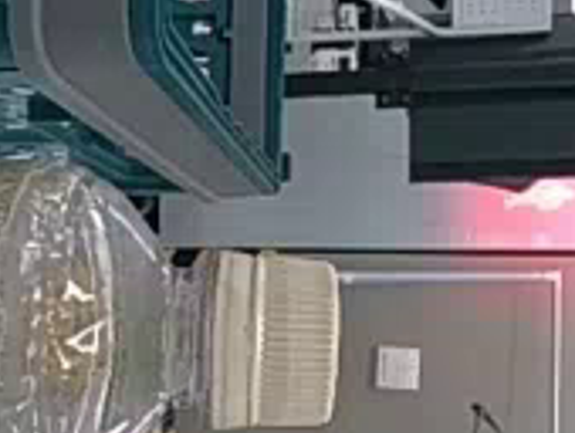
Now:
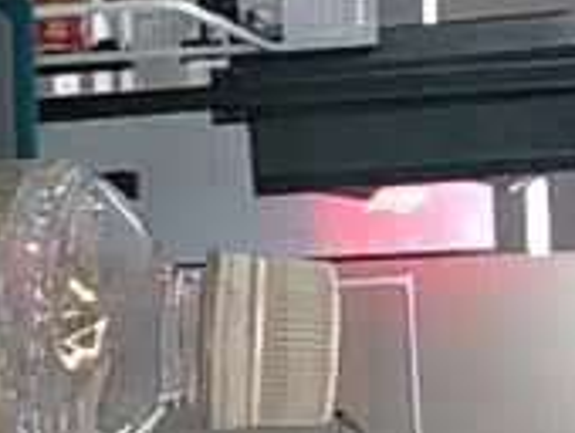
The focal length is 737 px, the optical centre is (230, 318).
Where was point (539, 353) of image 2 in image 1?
out of view
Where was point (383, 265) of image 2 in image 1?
[527, 261]
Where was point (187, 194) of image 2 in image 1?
[330, 179]
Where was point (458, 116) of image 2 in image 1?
out of view
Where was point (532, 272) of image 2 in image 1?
out of view
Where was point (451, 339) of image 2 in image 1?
out of view
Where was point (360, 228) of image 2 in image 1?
[506, 221]
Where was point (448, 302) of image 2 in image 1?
out of view
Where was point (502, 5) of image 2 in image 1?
out of view
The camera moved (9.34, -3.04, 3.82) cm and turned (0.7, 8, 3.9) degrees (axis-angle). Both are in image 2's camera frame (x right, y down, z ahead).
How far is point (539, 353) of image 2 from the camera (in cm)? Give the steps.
Same point in image 1: out of view, so can't triangulate
Depth ≈ 216.7 cm
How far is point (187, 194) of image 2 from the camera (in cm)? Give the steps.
Same point in image 1: (330, 179)
Lens distortion: small
Without the rotation = (330, 179) rotated by (-0.7, -8, -3.9) degrees = (217, 186)
Disparity in x = 217 - 187 = 30 px
Pixels from centre = 217 - 230 = -13 px
Depth = (focal length × move right - pixels from centre × move ahead) / disparity = (737 × 9.34 - (-13) × 3.82) / 30 = (6883.58 - (-49.66)) / 30 = 6933.24 / 30 = 231.1 cm
